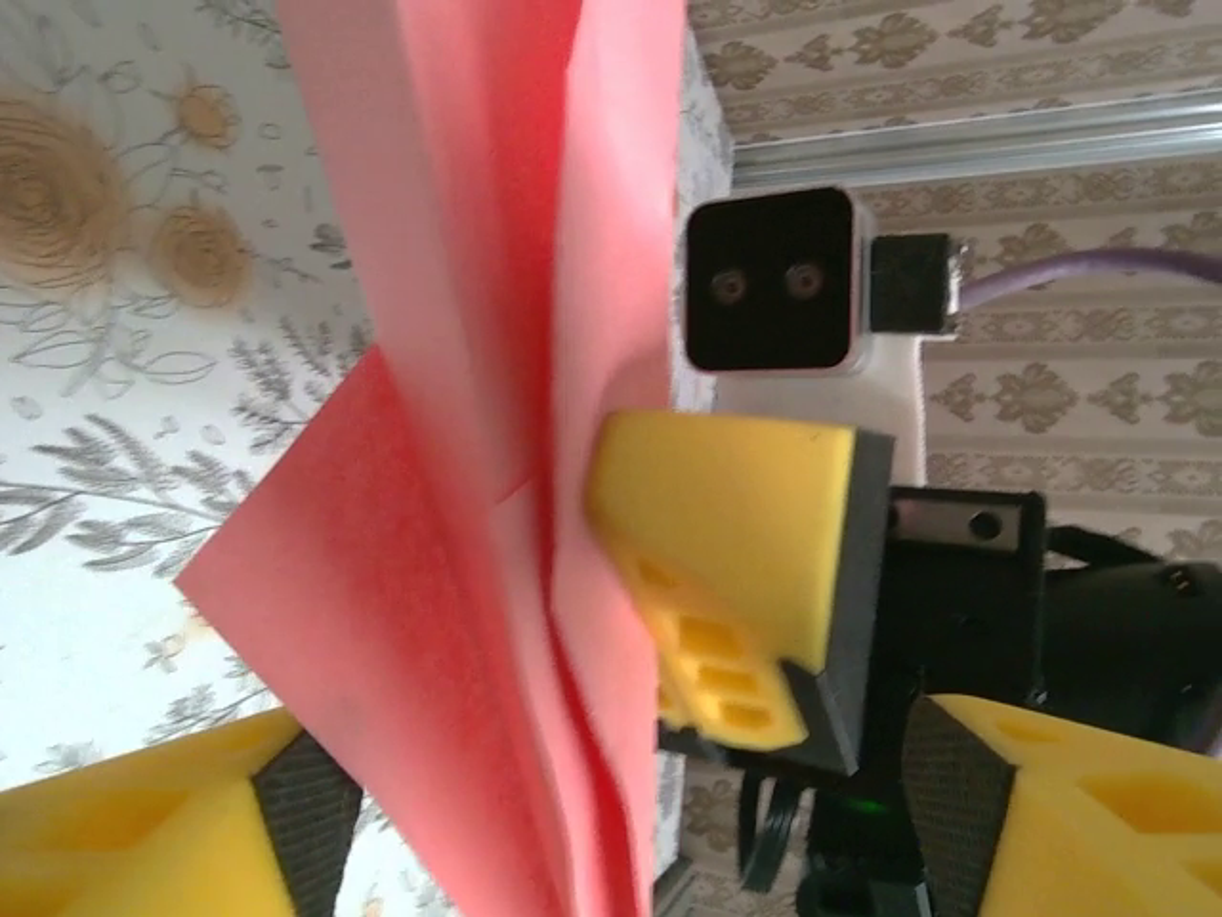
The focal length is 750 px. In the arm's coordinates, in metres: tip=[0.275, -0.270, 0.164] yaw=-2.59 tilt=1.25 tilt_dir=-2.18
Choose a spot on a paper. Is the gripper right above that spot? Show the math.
Paper: at (405, 629)
Going straight down, the gripper lands at: (615, 729)
Offset right in the picture ~ -0.015 m
Offset up in the picture ~ 0.015 m
Picture right, in the arm's axes = (cos(yaw), sin(yaw)) = (cos(-2.59), sin(-2.59)) = (-0.852, -0.524)
Picture up, in the arm's axes = (-sin(yaw), cos(yaw)) = (0.524, -0.852)
Move = offset right * picture right + offset up * picture up = -0.015 * (-0.852, -0.524) + 0.015 * (0.524, -0.852) = (0.021, -0.005) m
New position = tip + move = (0.275, -0.270) + (0.021, -0.005) = (0.296, -0.275) m
Distance to move = sqrt(0.021**2 + (-0.005)**2) = 0.022 m
Lined up (within 0.02 m)? 0.022 >= 0.02, so no
